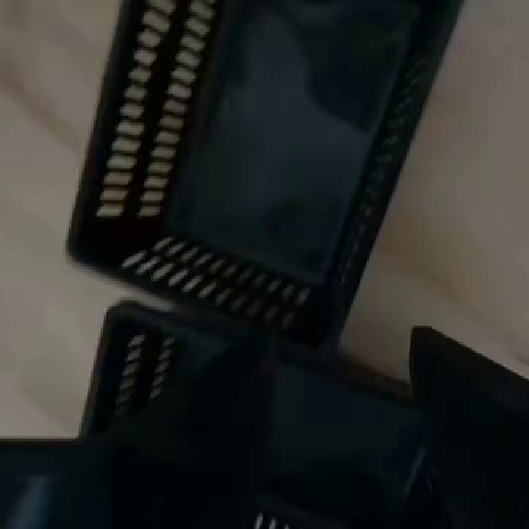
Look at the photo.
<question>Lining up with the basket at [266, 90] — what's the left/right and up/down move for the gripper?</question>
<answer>3.0 cm to the left; 5.8 cm up</answer>
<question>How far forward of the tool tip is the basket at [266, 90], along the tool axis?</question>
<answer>13.8 cm</answer>
